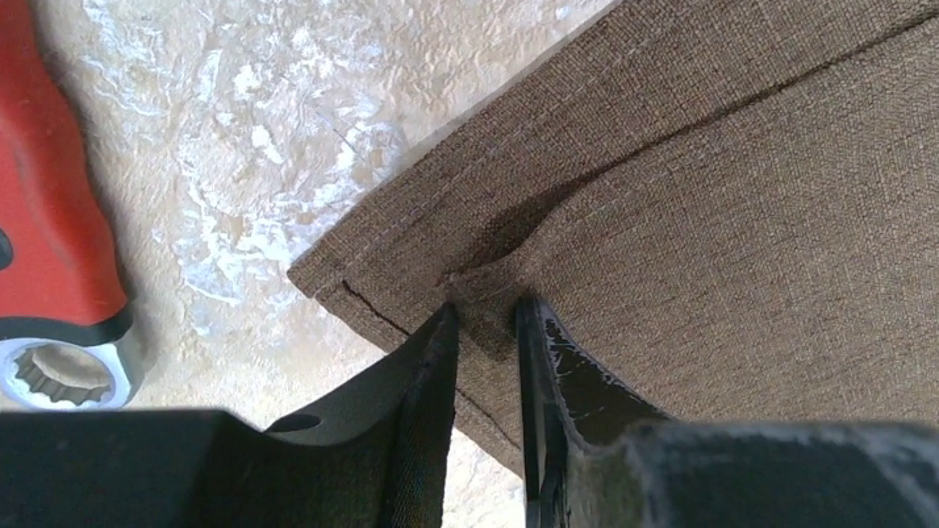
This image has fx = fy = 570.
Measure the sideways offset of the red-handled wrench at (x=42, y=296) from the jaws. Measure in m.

left 0.095

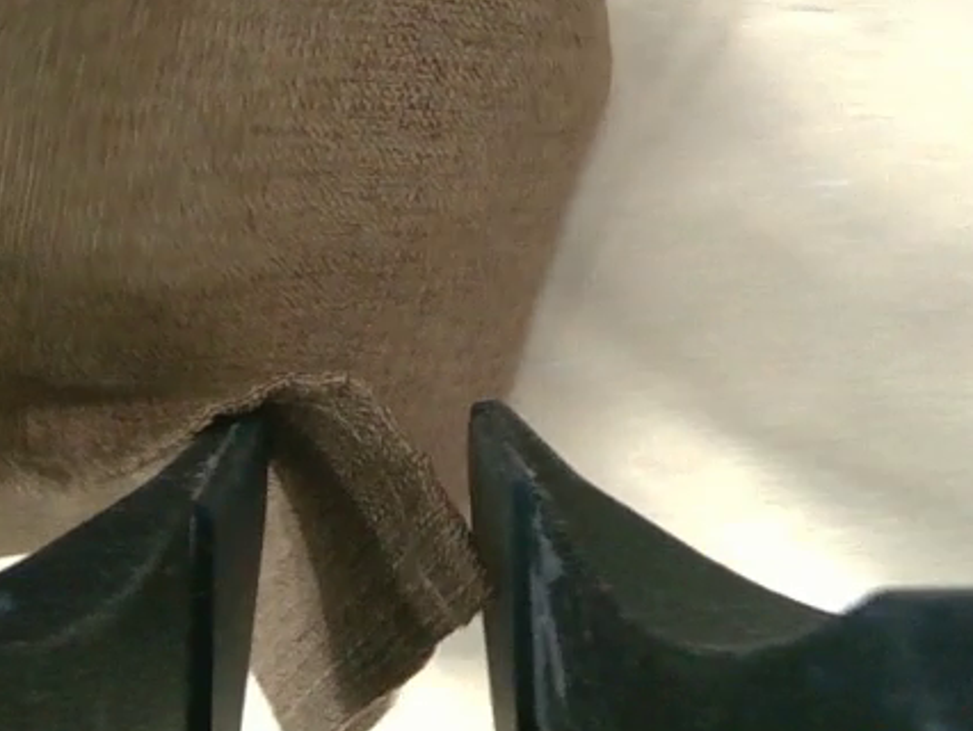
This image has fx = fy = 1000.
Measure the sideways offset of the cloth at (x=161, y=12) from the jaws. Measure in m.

left 0.024

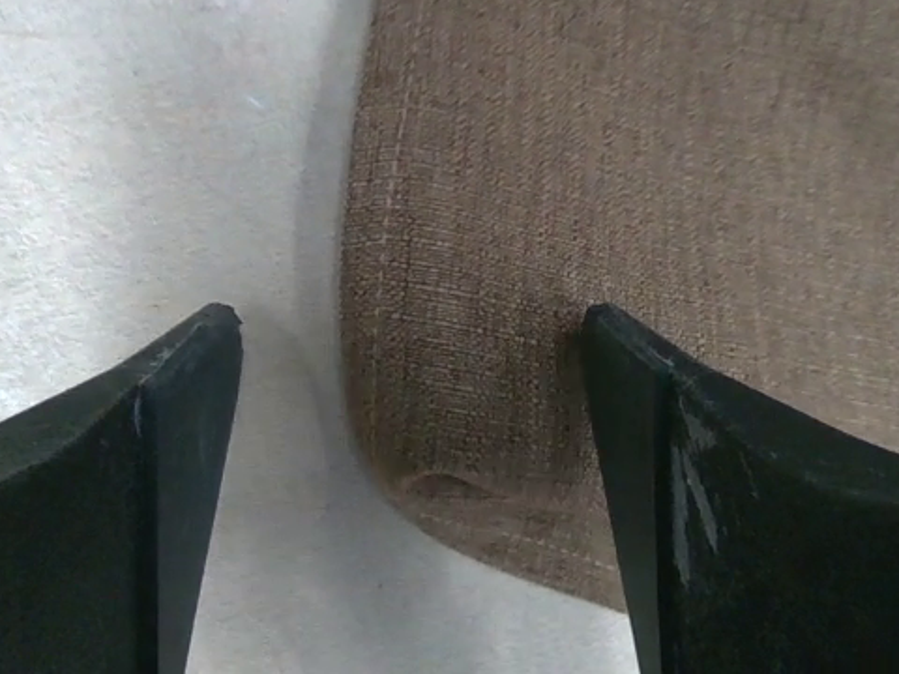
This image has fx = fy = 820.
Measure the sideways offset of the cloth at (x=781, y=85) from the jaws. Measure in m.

right 0.079

